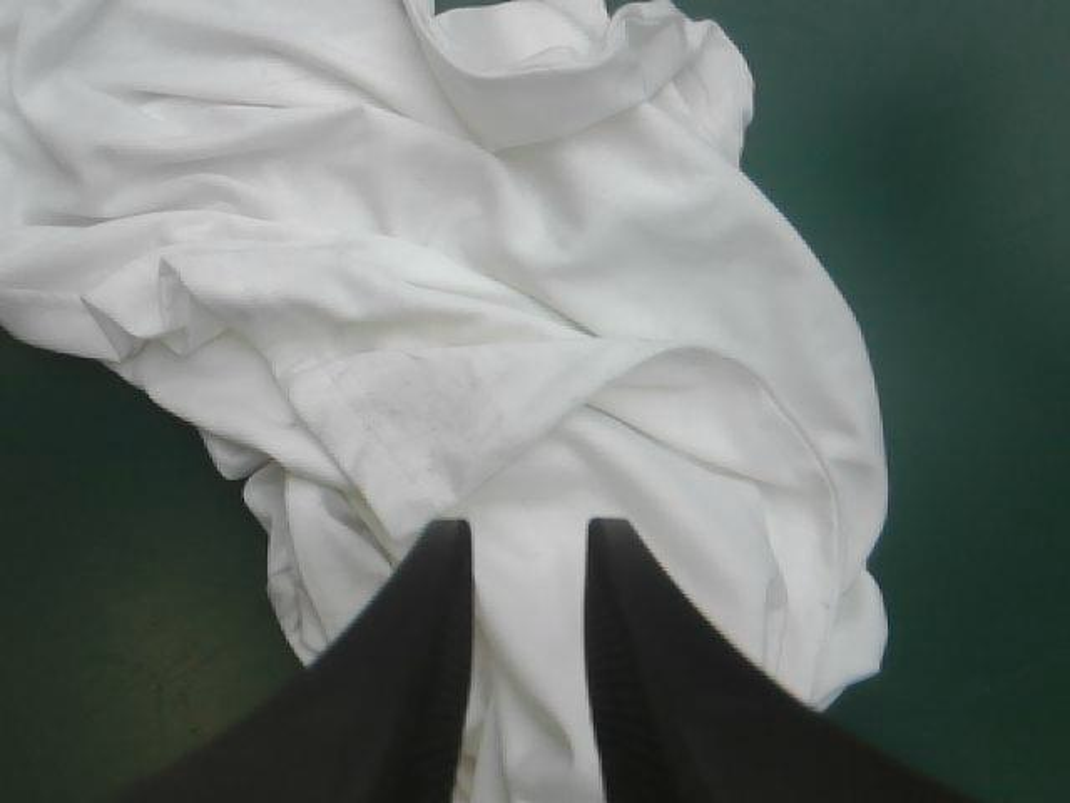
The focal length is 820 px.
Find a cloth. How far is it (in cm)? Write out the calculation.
Location: (455, 263)
Endpoints: (156, 401), (875, 401)
Size in pixels = 875 − 156 = 719 px
Real size ≈ 24.7 cm
Depth = focal length × real size ÷ size in pixels = 820 × 24.7 ÷ 719 = 28.2 cm
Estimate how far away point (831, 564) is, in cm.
28.8
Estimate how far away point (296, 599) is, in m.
0.277
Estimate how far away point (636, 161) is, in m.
0.292
